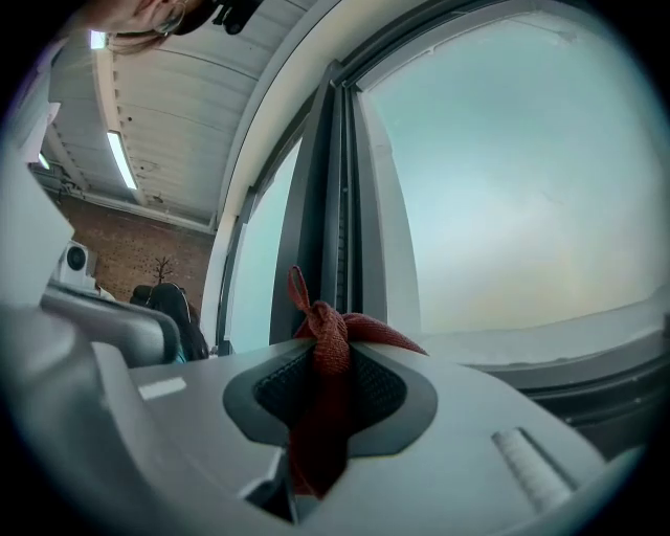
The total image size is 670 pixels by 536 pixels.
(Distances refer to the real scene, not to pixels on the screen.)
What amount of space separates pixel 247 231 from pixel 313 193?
1659mm

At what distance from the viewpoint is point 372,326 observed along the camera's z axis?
100 mm

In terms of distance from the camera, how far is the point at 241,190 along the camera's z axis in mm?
1882

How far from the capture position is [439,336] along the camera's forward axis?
151 mm

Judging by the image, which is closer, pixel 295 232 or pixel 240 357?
pixel 240 357

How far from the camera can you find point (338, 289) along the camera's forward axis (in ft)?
0.575

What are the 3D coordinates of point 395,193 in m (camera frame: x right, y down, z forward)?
(0.099, -0.114, 0.239)

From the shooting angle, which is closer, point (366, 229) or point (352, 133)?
point (366, 229)

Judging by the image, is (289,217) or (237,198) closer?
(289,217)

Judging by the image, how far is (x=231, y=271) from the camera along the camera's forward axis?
1.598 m

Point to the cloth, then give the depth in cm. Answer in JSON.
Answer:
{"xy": [332, 344], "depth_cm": 8.7}

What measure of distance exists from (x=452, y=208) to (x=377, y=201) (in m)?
0.123

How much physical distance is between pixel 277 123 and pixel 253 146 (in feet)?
1.242

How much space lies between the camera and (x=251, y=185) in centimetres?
181.8

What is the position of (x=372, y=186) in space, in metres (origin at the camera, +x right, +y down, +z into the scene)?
(0.066, -0.133, 0.259)

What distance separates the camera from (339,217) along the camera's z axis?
0.656 ft

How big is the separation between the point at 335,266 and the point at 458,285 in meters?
0.141

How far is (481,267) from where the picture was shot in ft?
0.436
